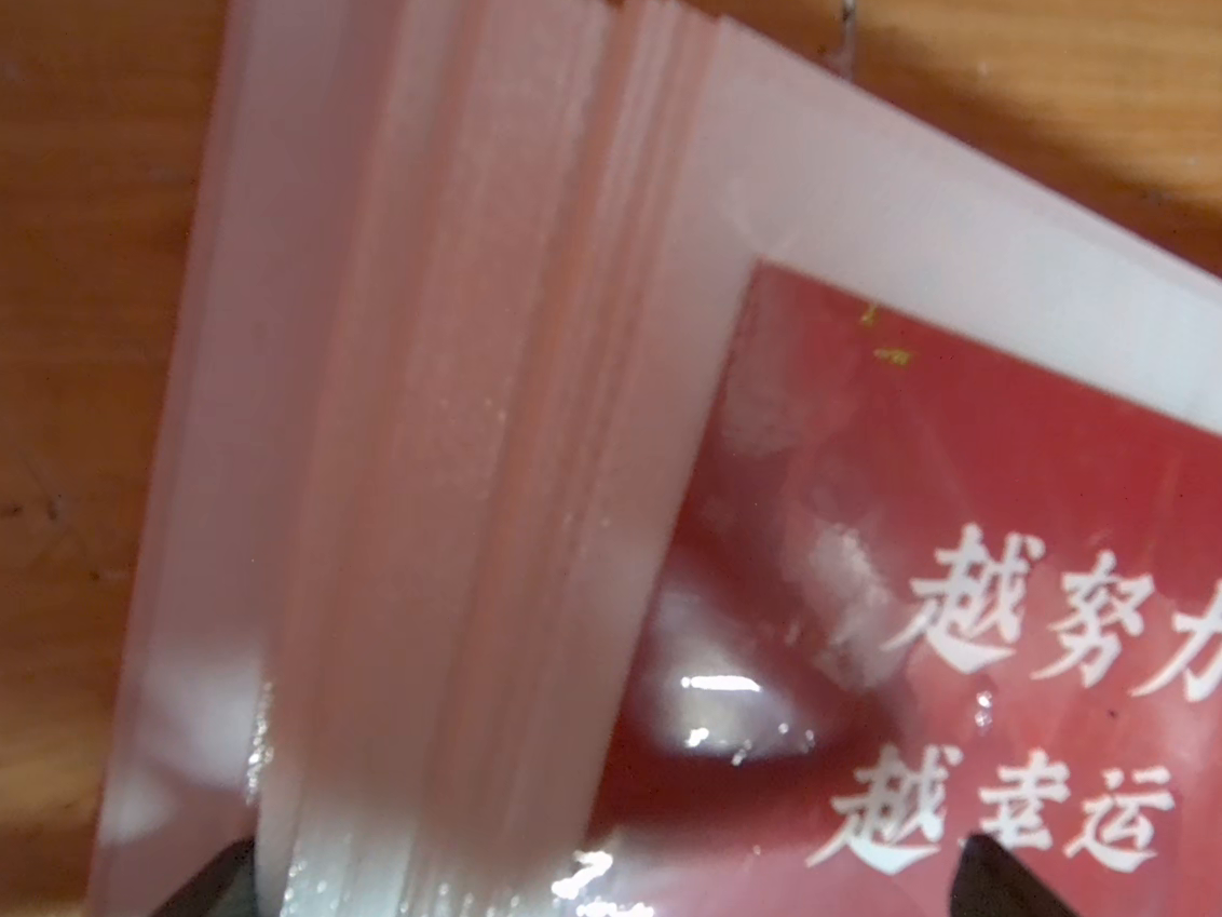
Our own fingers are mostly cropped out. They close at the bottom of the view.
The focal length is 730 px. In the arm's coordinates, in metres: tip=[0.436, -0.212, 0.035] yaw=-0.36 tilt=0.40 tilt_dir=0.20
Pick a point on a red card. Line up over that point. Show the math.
Red card: pixel (1017, 612)
Where the gripper would land: (594, 869)
Gap right in the image ≈ 0.065 m
Gap up in the image ≈ 0.026 m
Image right, in the arm's axes = (cos(yaw), sin(yaw)) = (cos(-0.36), sin(-0.36)) = (0.936, -0.352)
Image up, in the arm's axes = (-sin(yaw), cos(yaw)) = (0.352, 0.936)
Move = gap right × image right + gap up × image up = 0.065 × (0.936, -0.352) + 0.026 × (0.352, 0.936) = (0.070, 0.001) m
Goal = tip + move = (0.436, -0.212) + (0.070, 0.001) = (0.506, -0.211) m
Length of the move = √(0.070² + 0.001²) = 0.070 m
Already lined up (within 0.02 m)? 0.070 ≥ 0.02, so no
